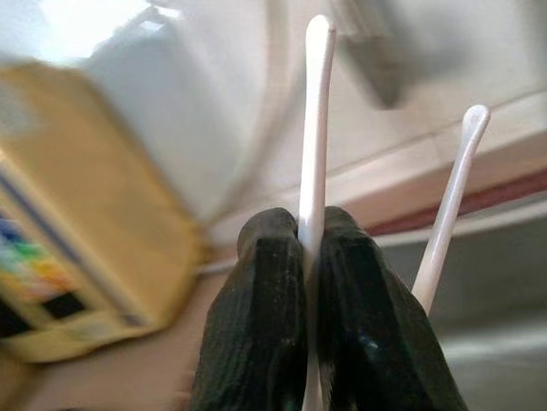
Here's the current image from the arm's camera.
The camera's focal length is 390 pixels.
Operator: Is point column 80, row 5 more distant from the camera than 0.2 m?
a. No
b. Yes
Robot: b
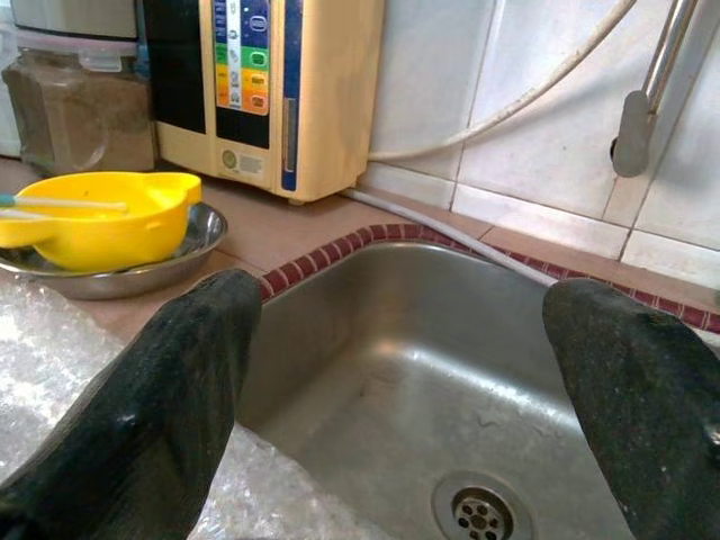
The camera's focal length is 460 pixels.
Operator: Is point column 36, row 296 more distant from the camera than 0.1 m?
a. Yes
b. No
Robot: a
